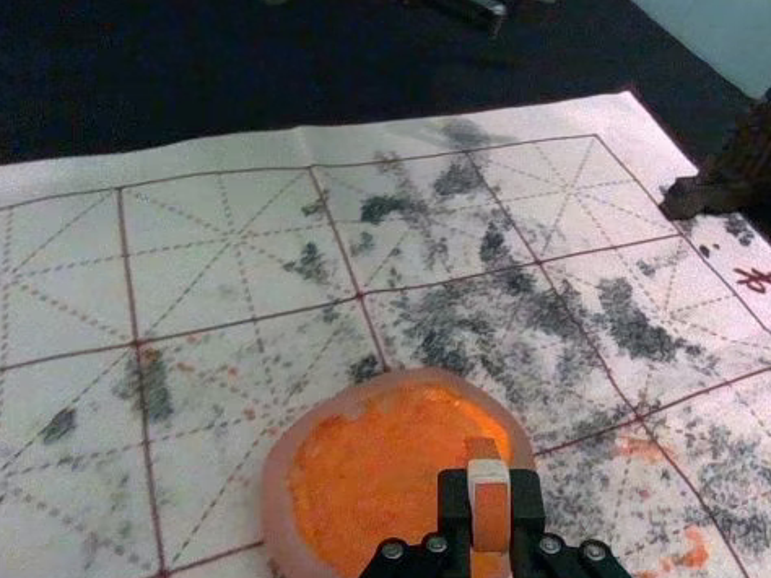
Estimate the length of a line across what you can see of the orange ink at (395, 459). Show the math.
True size ~ 8.1 cm
Opposite edges: (304, 541), (463, 399)
Size in pixels = sqrt((463 - 304)**2 + (541 - 399)**2) = 213 px
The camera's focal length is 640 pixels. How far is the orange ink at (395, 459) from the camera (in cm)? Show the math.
Depth = focal length * true size / size in pixels = 640 * 8.1 / 213 = 24.3 cm
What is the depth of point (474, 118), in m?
0.43
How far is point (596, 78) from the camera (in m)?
0.49
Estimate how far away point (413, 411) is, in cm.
25.5
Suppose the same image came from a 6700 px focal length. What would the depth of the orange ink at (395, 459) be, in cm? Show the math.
Depth = focal length * true size / size in pixels = 6700 * 8.1 / 213 = 254.8 cm
